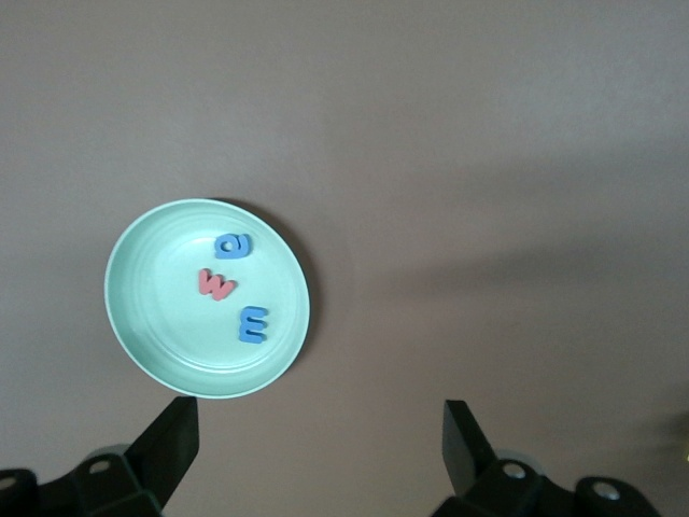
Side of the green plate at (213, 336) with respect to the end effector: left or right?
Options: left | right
left

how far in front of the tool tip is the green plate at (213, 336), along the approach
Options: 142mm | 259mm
259mm

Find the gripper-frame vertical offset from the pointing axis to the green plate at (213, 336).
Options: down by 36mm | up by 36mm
down by 36mm

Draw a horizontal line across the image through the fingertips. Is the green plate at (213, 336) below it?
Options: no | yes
no

